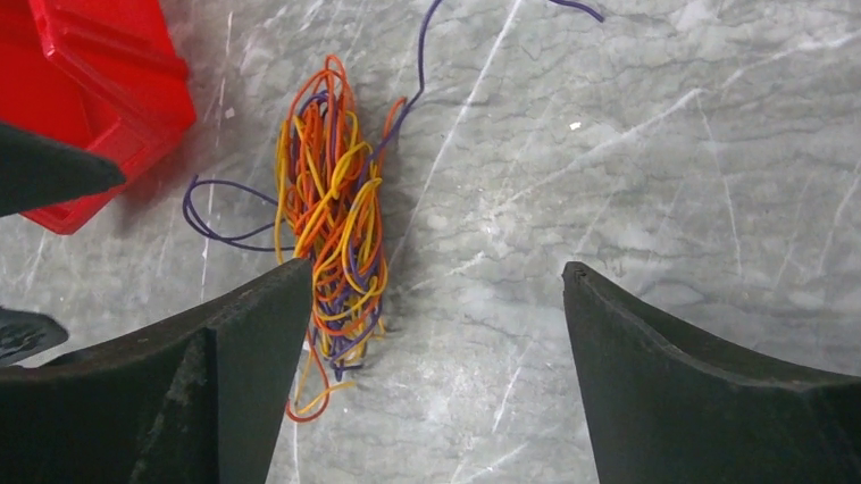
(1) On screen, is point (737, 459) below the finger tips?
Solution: Yes
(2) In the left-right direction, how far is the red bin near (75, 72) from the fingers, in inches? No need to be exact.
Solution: Left 7 inches
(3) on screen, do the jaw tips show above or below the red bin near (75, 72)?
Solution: Below
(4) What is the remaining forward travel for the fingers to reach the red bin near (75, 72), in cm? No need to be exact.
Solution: Roughly 12 centimetres
